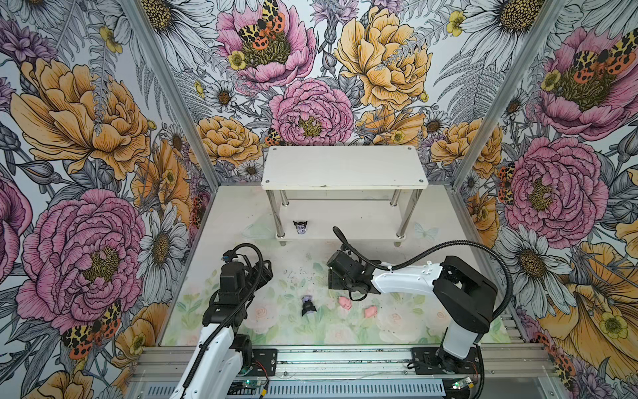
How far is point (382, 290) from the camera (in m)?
0.629
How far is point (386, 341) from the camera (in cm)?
79.7
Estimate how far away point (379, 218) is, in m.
1.025
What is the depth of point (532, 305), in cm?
83.7
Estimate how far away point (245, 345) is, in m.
0.669
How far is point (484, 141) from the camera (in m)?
1.056
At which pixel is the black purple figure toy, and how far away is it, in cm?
(307, 306), 83.8 cm
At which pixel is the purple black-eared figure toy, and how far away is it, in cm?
(301, 227), 92.7 cm
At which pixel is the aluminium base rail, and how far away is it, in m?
(317, 361), 0.767 m
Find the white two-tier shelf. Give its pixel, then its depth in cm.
(317, 193), 117.7 cm
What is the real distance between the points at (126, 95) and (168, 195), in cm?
33.0
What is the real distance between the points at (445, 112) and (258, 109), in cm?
73.3
